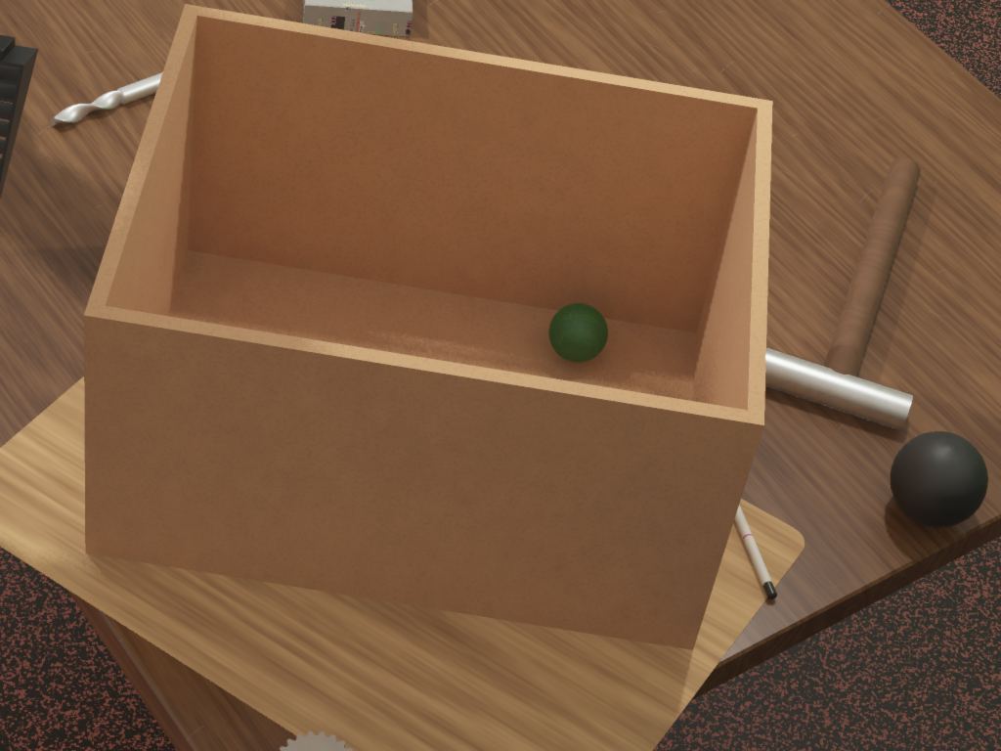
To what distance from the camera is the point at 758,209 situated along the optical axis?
1456mm

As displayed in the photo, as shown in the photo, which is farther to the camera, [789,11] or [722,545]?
[789,11]

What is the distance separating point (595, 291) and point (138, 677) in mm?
455

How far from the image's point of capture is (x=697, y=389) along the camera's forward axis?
1.615 metres

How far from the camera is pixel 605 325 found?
5.348 ft

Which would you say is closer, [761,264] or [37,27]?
[761,264]

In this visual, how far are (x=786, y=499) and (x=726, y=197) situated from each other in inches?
8.45

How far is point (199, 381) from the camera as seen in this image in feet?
4.422

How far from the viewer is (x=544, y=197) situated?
160.3 cm

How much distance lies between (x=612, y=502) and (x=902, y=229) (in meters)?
0.499

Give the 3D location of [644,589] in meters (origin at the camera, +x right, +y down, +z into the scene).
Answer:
(0.092, 0.136, 1.445)

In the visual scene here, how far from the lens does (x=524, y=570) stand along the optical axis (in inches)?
56.83

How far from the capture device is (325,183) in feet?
5.296

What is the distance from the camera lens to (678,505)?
4.541 feet

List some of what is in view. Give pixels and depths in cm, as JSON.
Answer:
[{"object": "pen", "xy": [755, 554], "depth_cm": 153.9}]

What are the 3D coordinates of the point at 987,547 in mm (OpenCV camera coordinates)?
(545, 192, 2547)

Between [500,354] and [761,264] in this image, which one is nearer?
[761,264]

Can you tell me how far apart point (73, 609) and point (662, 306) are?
0.910m
